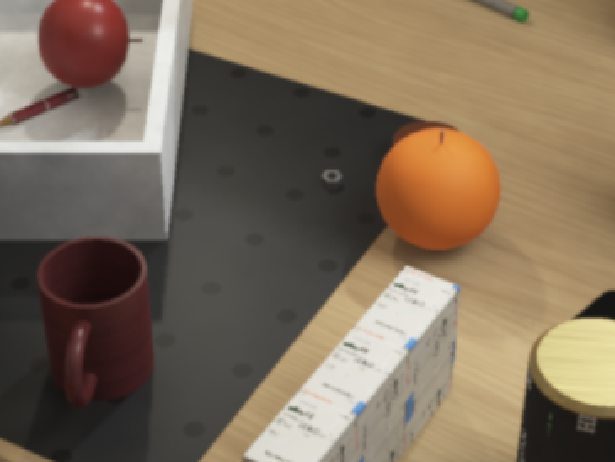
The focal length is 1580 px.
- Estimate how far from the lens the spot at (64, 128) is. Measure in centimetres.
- Approximately 117.8 cm.
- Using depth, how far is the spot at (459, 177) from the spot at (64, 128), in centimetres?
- Approximately 32.2 cm.
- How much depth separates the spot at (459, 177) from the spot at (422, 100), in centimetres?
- Approximately 18.8 cm.
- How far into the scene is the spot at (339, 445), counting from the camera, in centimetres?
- Approximately 83.4 cm.
